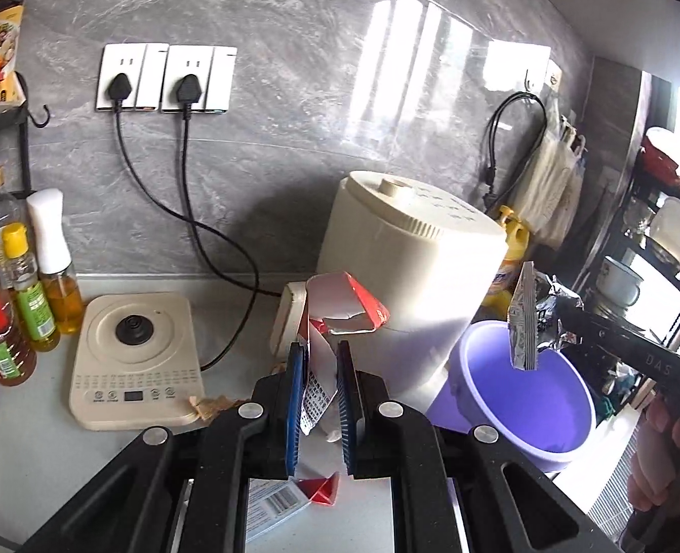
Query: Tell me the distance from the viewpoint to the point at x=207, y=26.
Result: Roughly 0.261 meters.
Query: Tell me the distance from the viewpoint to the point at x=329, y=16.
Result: Roughly 0.306 meters.
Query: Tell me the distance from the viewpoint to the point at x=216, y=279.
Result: Roughly 0.462 meters.
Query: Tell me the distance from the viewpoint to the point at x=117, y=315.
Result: Roughly 0.357 meters.
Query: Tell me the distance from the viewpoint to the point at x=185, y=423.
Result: Roughly 0.282 meters.
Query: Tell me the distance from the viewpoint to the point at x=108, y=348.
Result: Roughly 0.308 meters.
